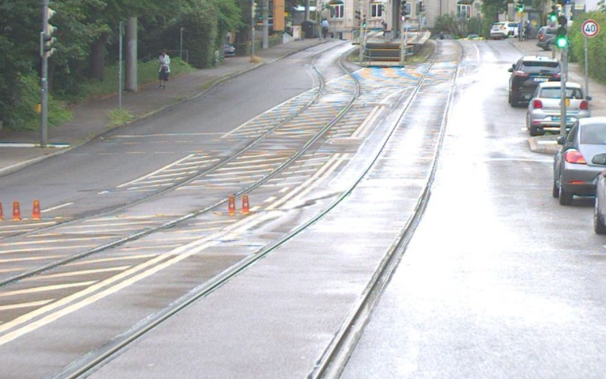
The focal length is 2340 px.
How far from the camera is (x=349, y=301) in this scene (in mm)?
18586

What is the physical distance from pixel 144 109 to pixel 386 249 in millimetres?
47994

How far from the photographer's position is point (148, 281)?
20.5 m

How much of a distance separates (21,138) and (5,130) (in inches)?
82.1

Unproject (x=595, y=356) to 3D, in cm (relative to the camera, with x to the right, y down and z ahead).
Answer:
(182, 103, 1447)

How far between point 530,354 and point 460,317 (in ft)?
7.96

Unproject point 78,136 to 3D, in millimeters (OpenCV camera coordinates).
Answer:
(-5868, -1367, 61267)

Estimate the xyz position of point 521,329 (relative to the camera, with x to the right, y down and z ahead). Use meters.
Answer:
(1.53, 0.98, 16.33)

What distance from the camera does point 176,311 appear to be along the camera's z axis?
17636mm

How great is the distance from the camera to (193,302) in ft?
60.8

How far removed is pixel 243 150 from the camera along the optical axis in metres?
54.9

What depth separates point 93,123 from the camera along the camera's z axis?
67.1m

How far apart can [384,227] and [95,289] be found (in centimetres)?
1029

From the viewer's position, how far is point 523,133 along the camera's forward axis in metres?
61.5

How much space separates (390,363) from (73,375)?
197 centimetres

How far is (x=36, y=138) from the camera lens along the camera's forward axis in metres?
61.5

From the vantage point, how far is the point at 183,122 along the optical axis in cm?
6794
